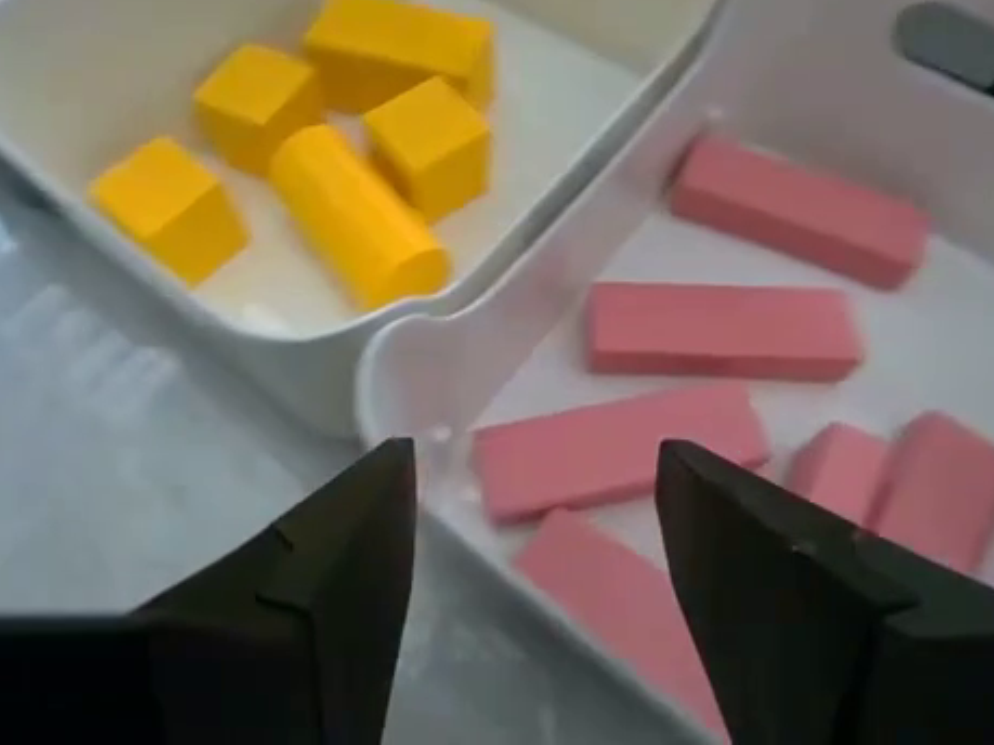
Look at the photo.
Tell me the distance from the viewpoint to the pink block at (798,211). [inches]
~8.8 in
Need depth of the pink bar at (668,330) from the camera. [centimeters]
~20.4 cm
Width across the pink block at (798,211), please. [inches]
~1.1 in
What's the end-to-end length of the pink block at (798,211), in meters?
~0.077 m
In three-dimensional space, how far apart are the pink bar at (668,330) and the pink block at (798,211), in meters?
~0.064 m
